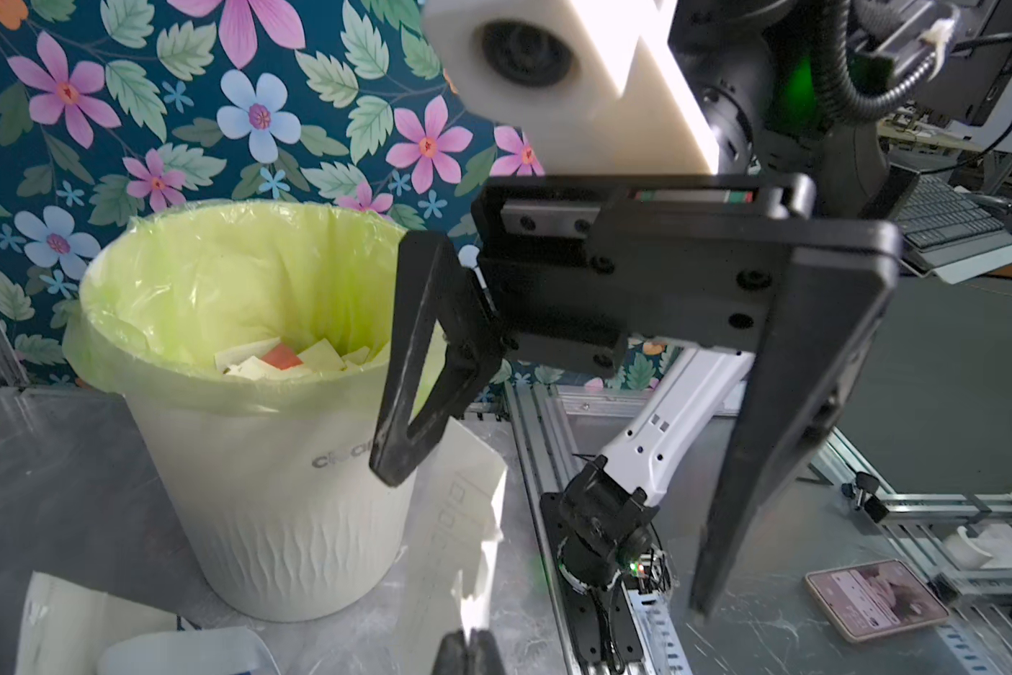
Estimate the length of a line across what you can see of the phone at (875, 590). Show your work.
Real size ≈ 9.5 cm
Edges: (871, 562), (883, 636)
Size in the image = √((883 - 871)² + (636 - 562)²) = 75 px
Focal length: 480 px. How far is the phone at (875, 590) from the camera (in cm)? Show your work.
Depth = focal length · real size / size in the image = 480 · 9.5 / 75 = 60.8 cm
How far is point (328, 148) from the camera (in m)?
0.568
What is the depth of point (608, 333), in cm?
16.7
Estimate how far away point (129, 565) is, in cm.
49.9
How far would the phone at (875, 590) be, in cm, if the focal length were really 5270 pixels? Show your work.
Depth = focal length · real size / size in the image = 5270 · 9.5 / 75 = 667.5 cm
